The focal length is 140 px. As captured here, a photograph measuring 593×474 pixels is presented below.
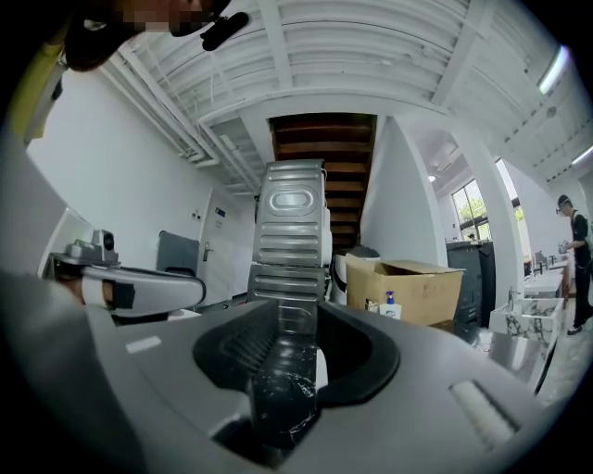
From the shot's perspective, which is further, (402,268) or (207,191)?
(207,191)

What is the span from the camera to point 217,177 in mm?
2315

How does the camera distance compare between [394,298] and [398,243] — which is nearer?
[394,298]

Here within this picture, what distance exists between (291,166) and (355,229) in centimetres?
177.7

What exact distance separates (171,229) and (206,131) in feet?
4.323

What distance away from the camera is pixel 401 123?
3.285 ft

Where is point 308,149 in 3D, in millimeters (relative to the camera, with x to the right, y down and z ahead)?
(116, -1053, 1575)

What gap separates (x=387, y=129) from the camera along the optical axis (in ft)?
3.977

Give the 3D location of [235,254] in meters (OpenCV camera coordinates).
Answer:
(-1.412, 0.445, 2.968)

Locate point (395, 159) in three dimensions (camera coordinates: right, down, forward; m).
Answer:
(1.005, -0.779, 1.185)

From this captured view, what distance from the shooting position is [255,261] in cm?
90.1

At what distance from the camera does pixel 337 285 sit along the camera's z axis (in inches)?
55.92

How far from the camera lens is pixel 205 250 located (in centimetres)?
210.9

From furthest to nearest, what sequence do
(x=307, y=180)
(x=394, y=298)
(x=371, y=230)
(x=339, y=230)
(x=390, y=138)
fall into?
(x=339, y=230)
(x=371, y=230)
(x=390, y=138)
(x=307, y=180)
(x=394, y=298)

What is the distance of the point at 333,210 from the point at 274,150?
129.8cm

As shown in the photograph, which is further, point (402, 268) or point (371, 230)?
point (371, 230)

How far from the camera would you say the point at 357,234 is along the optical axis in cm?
242.3

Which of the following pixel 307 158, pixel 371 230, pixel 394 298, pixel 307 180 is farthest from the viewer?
pixel 371 230

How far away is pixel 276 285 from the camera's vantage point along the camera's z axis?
33.45 inches

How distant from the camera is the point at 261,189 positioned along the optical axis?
1.025 m

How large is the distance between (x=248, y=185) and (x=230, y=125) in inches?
43.44

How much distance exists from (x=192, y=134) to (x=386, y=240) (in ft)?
8.753

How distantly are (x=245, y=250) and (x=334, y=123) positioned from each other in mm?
3131
